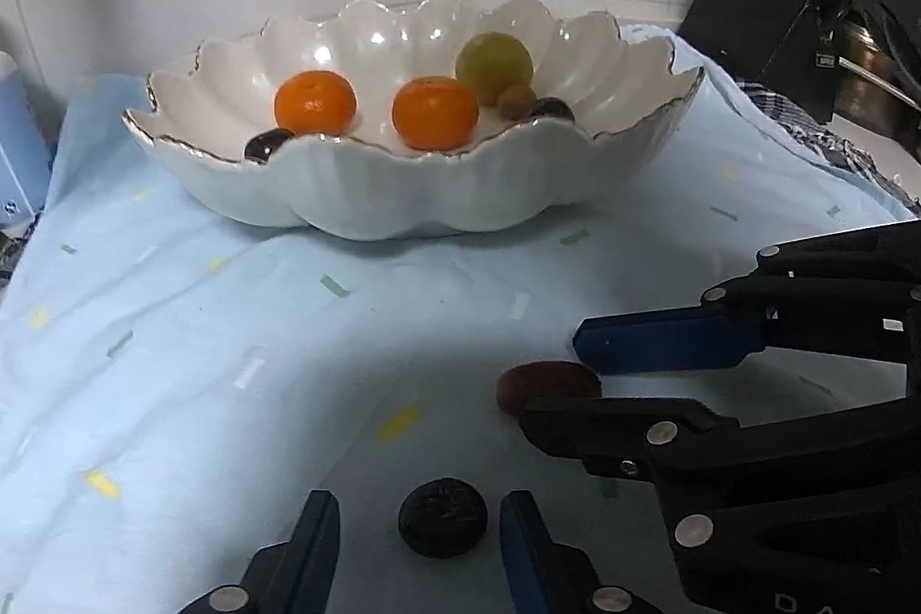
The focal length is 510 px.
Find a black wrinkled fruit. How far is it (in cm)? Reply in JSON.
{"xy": [444, 520], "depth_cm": 12.3}
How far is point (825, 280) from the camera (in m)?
0.096
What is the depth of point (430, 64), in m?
0.312
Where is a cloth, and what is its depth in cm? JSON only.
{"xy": [226, 342], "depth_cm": 17.6}
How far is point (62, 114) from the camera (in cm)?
27.2
